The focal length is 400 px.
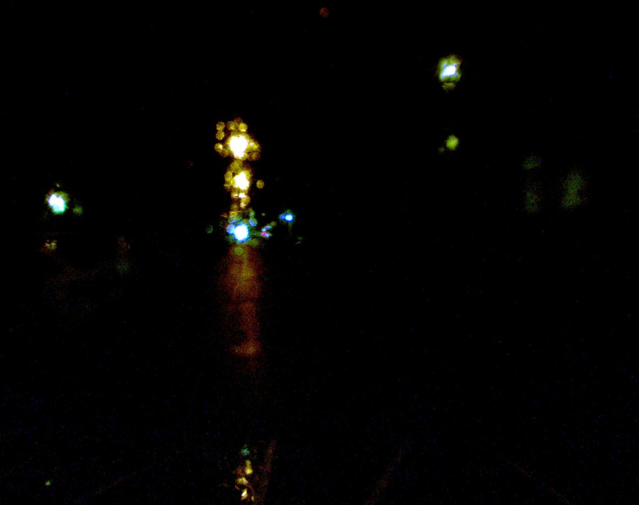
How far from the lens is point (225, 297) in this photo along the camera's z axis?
33.5 ft

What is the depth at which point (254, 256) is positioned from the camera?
25137 millimetres

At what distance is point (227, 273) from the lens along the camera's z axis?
621 inches

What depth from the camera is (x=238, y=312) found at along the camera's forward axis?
8182mm

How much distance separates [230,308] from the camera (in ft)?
28.6

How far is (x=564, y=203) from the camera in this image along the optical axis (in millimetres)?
11330

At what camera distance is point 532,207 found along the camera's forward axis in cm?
1253

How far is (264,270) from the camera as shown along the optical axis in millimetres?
16561

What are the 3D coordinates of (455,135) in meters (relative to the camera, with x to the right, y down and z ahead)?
(4.94, -4.47, 15.89)

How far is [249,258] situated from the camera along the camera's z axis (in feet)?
75.5
